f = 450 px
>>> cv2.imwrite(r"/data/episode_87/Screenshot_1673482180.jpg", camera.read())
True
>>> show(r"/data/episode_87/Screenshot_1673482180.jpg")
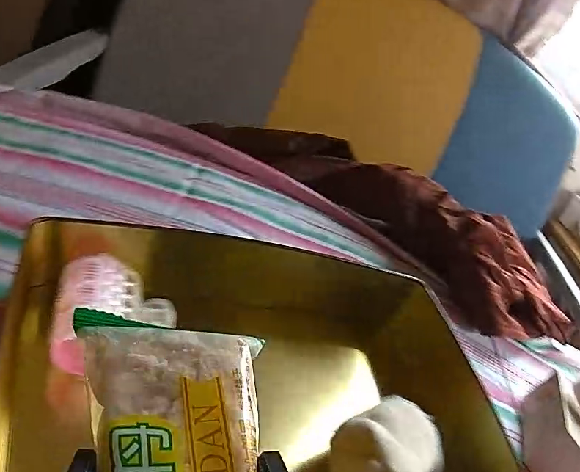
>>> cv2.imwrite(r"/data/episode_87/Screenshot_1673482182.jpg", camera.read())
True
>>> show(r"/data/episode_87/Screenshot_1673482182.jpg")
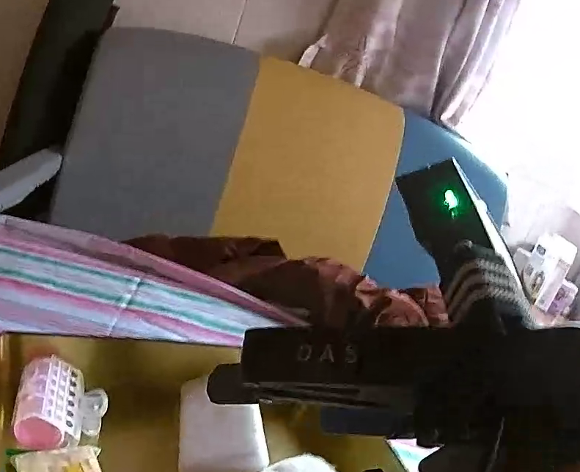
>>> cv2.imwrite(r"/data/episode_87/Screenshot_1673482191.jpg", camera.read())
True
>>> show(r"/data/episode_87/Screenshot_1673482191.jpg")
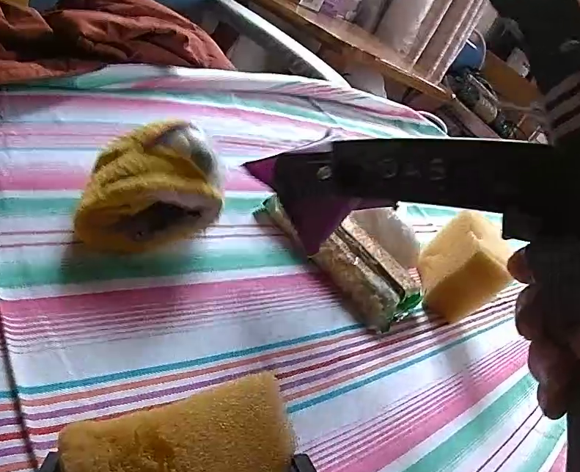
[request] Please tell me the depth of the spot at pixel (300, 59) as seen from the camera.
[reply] 28.3 inches.
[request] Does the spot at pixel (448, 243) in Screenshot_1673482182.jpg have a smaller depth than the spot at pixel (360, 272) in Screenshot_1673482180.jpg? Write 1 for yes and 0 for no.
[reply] 1
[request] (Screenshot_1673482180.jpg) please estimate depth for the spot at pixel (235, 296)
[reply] 11.5 inches.
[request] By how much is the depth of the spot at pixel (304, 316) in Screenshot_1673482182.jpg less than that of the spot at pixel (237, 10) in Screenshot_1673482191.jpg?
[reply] 11.9 inches.
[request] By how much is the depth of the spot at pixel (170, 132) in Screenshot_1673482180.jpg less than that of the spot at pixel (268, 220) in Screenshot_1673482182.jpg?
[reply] 21.9 inches.
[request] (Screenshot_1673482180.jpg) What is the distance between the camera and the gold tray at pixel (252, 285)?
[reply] 11.4 inches.
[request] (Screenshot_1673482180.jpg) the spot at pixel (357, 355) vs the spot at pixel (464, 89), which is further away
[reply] The spot at pixel (464, 89).
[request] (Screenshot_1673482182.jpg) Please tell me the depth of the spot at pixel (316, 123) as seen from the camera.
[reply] 40.8 inches.
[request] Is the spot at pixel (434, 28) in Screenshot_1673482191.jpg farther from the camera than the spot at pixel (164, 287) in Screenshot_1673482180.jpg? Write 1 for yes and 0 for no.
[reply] 1
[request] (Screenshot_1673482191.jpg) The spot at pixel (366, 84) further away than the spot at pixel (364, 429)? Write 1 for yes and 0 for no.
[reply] 1
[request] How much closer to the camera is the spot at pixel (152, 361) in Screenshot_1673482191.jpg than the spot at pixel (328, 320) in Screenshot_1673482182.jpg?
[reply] 14.5 inches.
